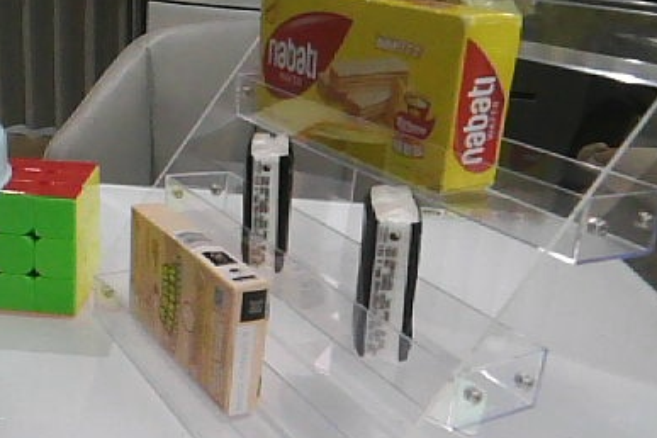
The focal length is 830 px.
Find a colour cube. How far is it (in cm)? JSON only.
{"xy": [28, 233], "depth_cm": 57.9}
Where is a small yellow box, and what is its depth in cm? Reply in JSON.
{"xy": [197, 299], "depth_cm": 50.0}
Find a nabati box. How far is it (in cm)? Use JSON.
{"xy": [391, 61], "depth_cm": 45.4}
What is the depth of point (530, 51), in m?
0.434
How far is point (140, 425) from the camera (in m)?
0.486
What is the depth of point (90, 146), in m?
1.048
